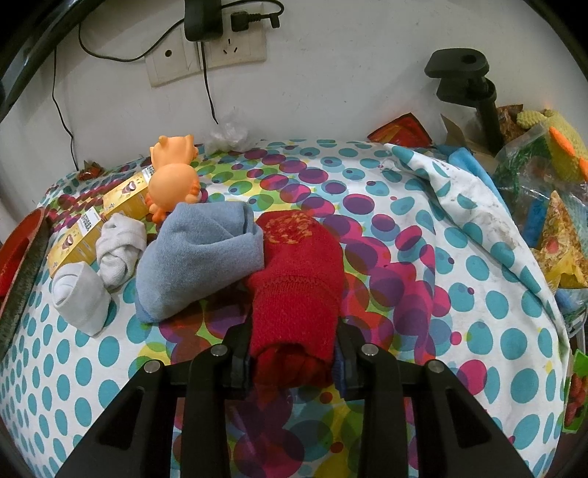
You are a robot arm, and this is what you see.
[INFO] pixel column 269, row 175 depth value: 0.23 meters
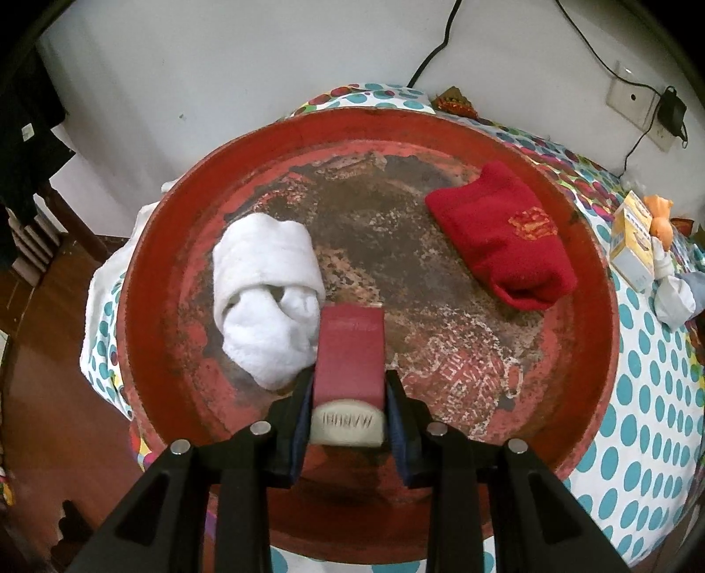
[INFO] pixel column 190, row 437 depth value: 0.10 meters
